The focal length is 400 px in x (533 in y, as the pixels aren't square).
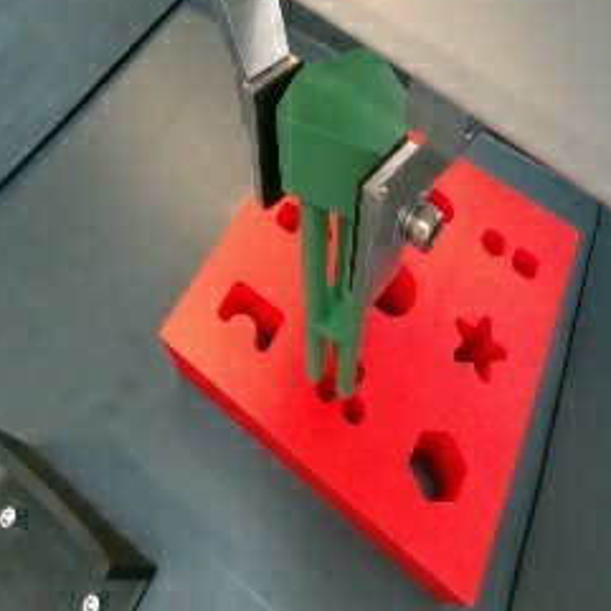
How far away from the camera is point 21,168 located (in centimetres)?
37.8

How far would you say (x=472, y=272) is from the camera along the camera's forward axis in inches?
11.54

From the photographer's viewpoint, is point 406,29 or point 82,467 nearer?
point 406,29

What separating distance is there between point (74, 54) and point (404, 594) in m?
0.478

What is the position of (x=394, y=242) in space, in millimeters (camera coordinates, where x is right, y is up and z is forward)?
(28, 15, 124)

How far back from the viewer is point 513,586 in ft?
0.873

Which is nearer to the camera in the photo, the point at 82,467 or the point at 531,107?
the point at 531,107

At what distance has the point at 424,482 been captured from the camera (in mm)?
287

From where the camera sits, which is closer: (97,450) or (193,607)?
(193,607)

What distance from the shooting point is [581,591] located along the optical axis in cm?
23.7

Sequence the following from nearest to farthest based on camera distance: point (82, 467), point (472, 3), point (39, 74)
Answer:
point (472, 3) → point (82, 467) → point (39, 74)

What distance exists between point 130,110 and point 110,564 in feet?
1.104

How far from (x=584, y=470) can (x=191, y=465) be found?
27.6 centimetres

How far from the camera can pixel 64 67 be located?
1.309ft

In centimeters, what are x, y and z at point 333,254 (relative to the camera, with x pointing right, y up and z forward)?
(2.1, 2.8, 29.4)

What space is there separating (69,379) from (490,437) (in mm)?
309

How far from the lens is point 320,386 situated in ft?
0.874

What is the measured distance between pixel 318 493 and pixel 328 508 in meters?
0.011

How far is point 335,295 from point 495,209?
18.1cm

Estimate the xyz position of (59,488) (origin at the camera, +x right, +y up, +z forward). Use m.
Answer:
(-0.155, -0.086, 0.246)

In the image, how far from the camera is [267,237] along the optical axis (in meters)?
0.298

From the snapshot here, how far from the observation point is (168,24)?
1.498 ft

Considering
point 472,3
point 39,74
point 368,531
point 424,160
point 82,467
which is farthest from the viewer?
point 39,74
